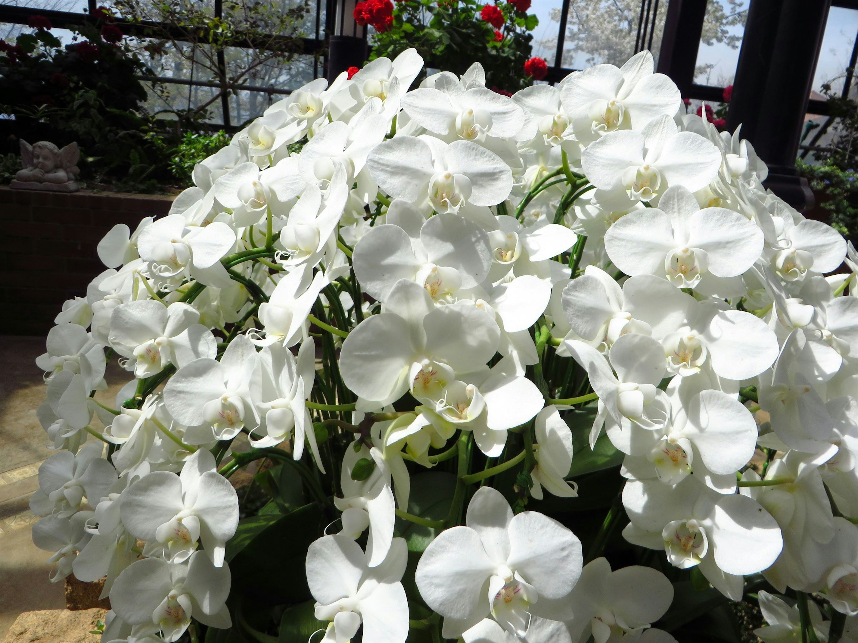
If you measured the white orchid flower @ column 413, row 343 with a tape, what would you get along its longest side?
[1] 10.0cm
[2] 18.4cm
1
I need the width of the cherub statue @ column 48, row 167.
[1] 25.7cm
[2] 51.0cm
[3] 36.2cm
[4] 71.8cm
1
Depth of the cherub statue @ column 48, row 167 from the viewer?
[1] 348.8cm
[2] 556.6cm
1
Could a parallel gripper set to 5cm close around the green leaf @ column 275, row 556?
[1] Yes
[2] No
2
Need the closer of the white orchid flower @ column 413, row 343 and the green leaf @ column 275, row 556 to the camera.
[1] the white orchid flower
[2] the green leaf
1
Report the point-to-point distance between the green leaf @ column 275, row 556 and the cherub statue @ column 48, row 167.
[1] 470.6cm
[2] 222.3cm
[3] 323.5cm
3
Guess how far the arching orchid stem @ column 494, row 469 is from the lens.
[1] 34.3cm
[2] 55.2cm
2
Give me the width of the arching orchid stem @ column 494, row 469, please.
0.6cm
